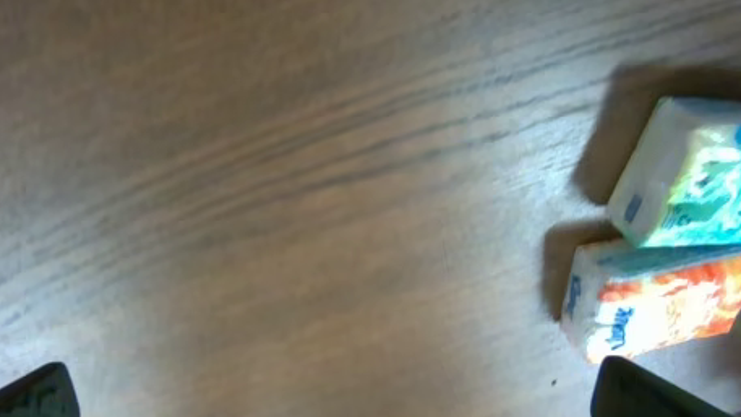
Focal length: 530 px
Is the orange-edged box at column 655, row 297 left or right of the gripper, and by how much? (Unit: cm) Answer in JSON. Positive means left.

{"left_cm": -13.0}

